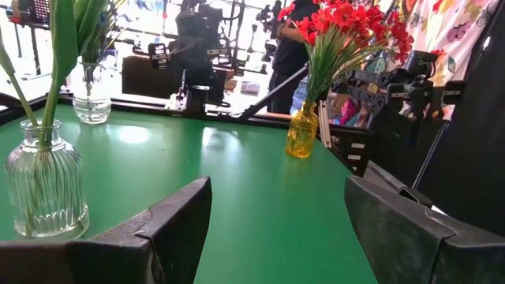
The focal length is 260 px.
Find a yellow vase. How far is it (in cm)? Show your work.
Position in the image: (304, 125)
Endpoints: (296, 156), (310, 101)
Size in the image = sqrt((310 - 296)^2 + (156 - 101)^2) = 57 px
Real size ≈ 13.1 cm
Distance from the camera = focal length * real size / size in the image = 260 * 13.1 / 57 = 59.8 cm
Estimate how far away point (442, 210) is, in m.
2.10
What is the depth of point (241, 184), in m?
0.44
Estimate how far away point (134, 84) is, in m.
1.76
